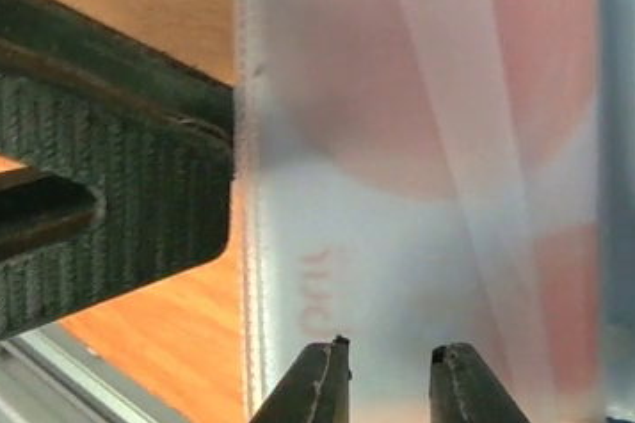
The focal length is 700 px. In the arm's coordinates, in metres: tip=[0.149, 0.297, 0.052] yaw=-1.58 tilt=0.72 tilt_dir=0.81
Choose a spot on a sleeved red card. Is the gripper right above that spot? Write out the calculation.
Sleeved red card: at (426, 50)
Going straight down, the gripper lands at: (435, 357)
Error right in the image ≈ -0.002 m
Error up in the image ≈ 0.047 m
Image right, in the arm's axes = (cos(yaw), sin(yaw)) = (cos(-1.58), sin(-1.58)) = (-0.009, -1.000)
Image up, in the arm's axes = (-sin(yaw), cos(yaw)) = (1.000, -0.009)
Move = error right × image right + error up × image up = -0.002 × (-0.009, -1.000) + 0.047 × (1.000, -0.009) = (0.047, 0.002) m
Target = tip + move = (0.149, 0.297) + (0.047, 0.002) = (0.196, 0.299) m
Length of the move = √(0.047² + 0.002²) = 0.047 m
Lined up (within 0.02 m)? 0.047 ≥ 0.02, so no
